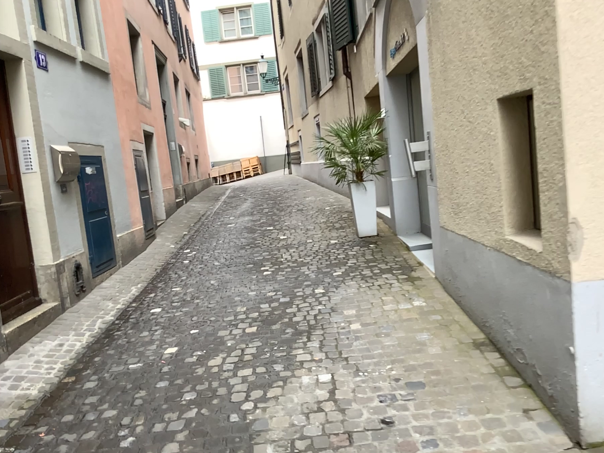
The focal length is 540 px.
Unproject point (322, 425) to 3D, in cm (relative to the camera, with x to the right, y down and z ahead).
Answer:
(10, 98, 265)

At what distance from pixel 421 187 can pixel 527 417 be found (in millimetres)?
2558

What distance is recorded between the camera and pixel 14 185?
4405 mm

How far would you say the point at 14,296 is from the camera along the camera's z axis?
4267 millimetres

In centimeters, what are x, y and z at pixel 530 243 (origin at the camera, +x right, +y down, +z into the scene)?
(109, 8, 259)

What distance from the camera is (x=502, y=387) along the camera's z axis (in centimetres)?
285

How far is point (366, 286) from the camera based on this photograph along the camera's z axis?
15.6ft

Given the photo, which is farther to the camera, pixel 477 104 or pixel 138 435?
pixel 477 104

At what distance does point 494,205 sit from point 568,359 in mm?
981

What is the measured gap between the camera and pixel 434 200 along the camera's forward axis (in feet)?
14.5

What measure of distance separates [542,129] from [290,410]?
1828 millimetres

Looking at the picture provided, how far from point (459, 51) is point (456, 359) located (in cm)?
189

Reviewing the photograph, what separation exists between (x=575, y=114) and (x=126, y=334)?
11.4ft

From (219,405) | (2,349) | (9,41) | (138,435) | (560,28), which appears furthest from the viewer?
(9,41)

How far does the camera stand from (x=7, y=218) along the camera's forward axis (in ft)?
14.0

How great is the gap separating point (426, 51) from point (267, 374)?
267 centimetres

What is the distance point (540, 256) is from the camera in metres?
2.47

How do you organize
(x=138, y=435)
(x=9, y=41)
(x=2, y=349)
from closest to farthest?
(x=138, y=435) < (x=2, y=349) < (x=9, y=41)

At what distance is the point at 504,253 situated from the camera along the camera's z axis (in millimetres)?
2874

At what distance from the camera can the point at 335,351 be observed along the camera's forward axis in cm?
348

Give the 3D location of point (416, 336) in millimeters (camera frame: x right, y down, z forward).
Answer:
(760, 733, 3584)

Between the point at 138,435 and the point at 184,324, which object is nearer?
the point at 138,435

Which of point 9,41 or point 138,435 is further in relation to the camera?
point 9,41
